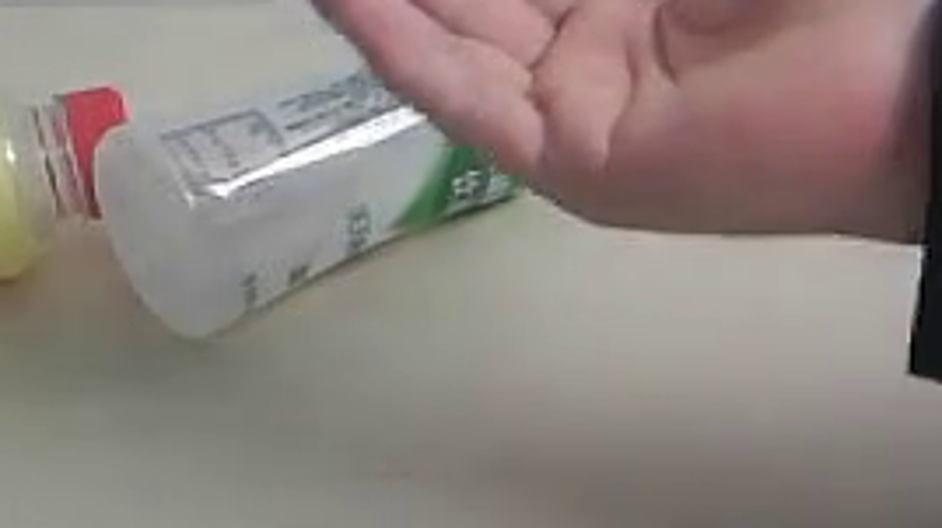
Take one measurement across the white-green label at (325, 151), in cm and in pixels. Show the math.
Real size: about 5.1 cm
Edge pixels: (298, 90), (367, 246)
Apparent size = sqrt((367 - 298)^2 + (246 - 90)^2) = 171 px
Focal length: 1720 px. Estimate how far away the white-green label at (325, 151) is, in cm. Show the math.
Distance from the camera = focal length * real size / apparent size = 1720 * 5.1 / 171 = 51.3 cm
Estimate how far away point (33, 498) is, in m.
0.450
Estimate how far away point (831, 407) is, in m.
0.463
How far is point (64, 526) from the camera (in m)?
0.440
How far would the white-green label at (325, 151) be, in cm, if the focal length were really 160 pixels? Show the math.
Distance from the camera = focal length * real size / apparent size = 160 * 5.1 / 171 = 4.8 cm
